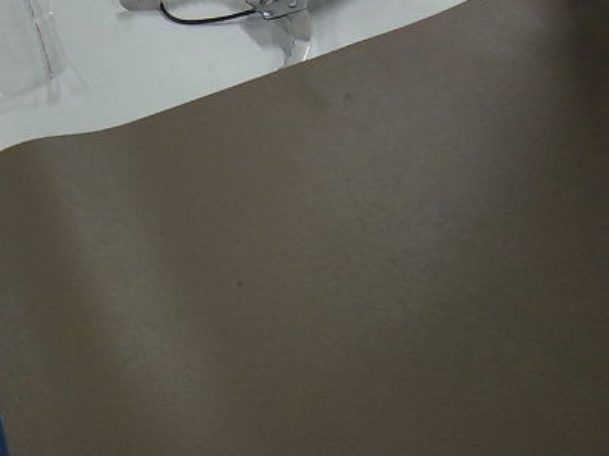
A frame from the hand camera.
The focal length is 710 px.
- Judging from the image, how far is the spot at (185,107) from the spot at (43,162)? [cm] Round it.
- approx 8 centimeters
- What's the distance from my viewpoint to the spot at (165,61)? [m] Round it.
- Looks like 0.55 meters.
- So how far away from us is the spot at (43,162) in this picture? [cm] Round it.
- Roughly 36 centimeters from the viewpoint.
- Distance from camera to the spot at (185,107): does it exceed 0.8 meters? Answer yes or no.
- No.
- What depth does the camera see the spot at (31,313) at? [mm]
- About 313 millimeters.
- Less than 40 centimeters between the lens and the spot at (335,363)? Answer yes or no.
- Yes.
